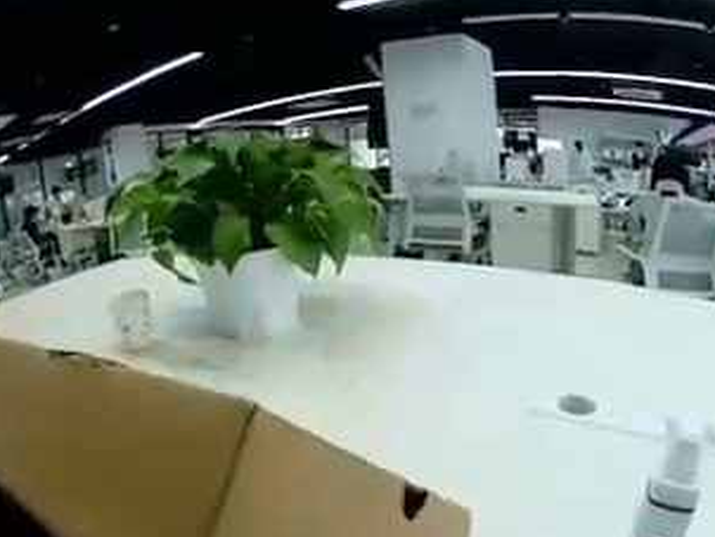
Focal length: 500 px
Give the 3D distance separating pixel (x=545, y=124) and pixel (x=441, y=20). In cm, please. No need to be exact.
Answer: ~196 cm
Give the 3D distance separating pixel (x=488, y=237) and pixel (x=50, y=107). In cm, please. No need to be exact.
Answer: ~521 cm
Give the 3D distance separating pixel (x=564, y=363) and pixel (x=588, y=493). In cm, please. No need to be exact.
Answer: ~25 cm
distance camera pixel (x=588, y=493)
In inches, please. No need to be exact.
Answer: ~13 in
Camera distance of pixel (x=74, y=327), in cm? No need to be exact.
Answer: ~88 cm
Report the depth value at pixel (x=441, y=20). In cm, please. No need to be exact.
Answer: ~505 cm
